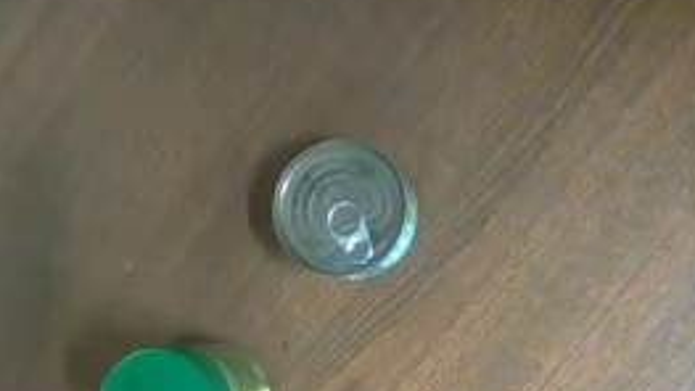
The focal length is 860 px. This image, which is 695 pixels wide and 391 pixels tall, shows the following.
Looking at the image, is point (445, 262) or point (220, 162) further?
point (220, 162)

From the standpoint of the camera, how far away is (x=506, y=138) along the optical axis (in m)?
0.48

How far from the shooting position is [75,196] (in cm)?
54.7

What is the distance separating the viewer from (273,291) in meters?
0.50

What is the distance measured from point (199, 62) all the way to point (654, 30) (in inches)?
10.45

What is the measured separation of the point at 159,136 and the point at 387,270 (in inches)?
6.67

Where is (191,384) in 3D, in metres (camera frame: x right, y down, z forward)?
(-0.077, 0.093, 0.420)

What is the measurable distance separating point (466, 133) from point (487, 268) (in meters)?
0.08

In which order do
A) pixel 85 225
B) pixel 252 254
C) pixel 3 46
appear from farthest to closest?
pixel 3 46, pixel 85 225, pixel 252 254

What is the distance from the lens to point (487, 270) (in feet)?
1.55

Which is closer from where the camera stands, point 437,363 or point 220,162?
point 437,363

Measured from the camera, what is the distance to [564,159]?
18.53 inches

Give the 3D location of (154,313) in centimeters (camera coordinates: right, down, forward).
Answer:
(-11.9, 7.2, 52.2)

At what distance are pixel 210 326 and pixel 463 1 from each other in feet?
0.79

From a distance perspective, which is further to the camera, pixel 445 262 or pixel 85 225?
pixel 85 225

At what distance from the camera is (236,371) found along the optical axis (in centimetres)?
46.4

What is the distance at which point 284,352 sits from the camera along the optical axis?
1.632 feet

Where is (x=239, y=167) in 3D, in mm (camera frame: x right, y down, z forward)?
(-67, -17, 520)

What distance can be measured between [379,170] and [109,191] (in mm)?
187

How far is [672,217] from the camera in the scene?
17.84 inches

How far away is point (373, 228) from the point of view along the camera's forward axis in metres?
0.46

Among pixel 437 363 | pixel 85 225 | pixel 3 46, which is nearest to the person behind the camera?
pixel 437 363

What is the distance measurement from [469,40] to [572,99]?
0.217ft
